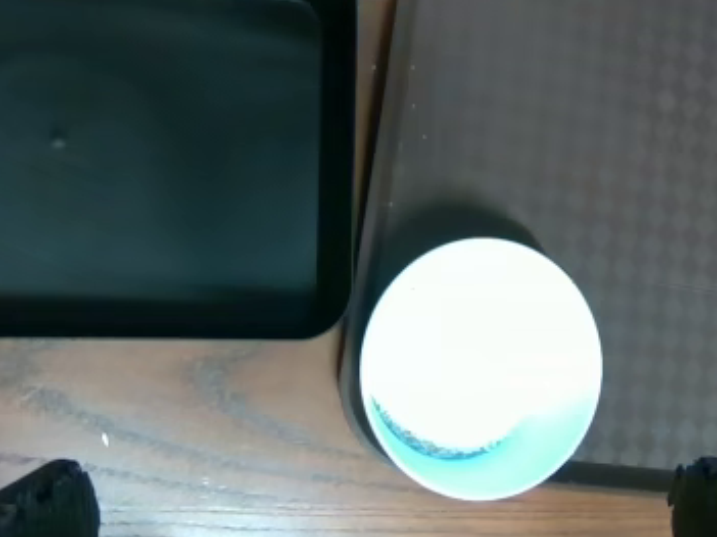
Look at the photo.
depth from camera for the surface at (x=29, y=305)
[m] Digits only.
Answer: 0.306
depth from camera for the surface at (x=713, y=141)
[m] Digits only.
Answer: 0.396
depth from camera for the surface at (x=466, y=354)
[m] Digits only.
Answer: 0.340
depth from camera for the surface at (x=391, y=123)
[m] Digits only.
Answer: 0.346
